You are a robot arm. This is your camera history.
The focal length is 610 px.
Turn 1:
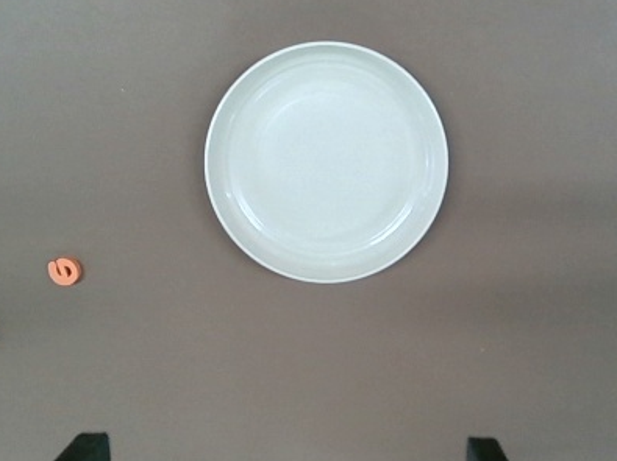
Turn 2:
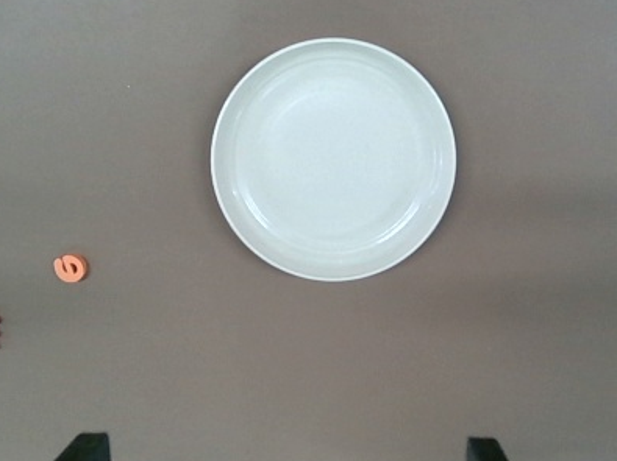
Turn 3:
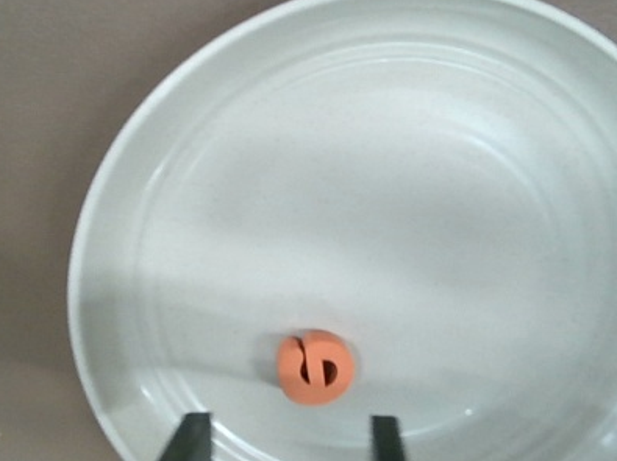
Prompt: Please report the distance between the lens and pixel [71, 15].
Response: 175 mm

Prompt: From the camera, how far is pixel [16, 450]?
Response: 222 mm

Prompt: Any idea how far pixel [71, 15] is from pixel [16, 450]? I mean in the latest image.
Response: 154 mm

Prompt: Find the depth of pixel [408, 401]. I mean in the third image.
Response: 217 mm

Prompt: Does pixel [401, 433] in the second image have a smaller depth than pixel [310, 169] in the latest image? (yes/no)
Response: no

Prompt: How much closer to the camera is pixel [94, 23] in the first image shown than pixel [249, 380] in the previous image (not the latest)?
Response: 79 mm

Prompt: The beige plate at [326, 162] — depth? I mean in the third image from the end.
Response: 512 mm

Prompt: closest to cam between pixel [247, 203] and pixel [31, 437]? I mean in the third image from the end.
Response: pixel [247, 203]

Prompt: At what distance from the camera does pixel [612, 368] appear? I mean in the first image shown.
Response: 558 mm

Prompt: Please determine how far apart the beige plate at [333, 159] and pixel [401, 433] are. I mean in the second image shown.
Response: 276 mm

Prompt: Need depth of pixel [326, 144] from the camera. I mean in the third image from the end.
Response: 508 mm

